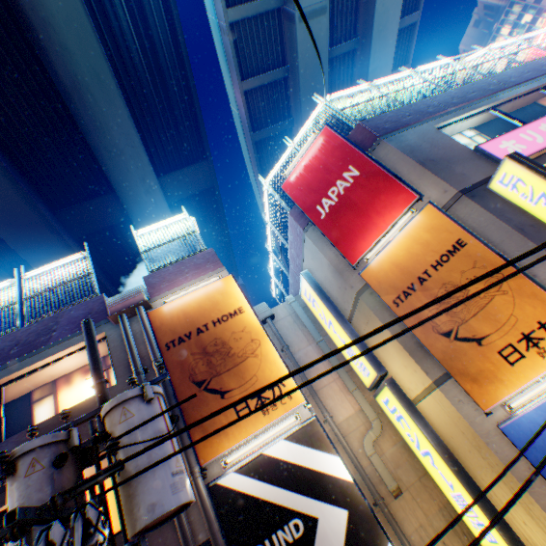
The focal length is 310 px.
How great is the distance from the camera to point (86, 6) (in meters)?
14.3

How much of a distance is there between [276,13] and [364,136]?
1284 cm

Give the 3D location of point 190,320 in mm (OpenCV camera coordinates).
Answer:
(-2294, 1331, 8702)

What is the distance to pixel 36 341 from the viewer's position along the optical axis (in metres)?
8.83

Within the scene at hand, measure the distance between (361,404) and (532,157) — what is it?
356 inches

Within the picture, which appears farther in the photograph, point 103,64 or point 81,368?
point 103,64

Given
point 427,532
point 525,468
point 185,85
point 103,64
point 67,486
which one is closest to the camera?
point 67,486

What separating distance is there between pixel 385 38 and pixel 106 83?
1712cm

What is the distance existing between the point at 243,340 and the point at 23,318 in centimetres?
2505

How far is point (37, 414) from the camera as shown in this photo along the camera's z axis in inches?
340

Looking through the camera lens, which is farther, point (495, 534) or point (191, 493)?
point (495, 534)

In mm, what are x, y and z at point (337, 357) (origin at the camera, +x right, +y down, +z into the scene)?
(2445, 3197, 11702)

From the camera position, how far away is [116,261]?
997 inches

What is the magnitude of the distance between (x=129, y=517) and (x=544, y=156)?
12.0 metres

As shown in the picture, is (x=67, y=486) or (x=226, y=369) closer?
(x=67, y=486)

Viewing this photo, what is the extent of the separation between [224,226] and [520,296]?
966 inches

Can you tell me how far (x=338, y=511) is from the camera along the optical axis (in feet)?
19.9

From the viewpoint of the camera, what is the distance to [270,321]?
12.3 m

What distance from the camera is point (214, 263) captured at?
10152 millimetres

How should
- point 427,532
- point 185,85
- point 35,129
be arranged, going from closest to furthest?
point 427,532, point 35,129, point 185,85

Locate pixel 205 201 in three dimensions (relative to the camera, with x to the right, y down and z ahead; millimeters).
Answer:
(-5530, -5966, 25636)

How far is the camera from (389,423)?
10.3 meters

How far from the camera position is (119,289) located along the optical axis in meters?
27.6
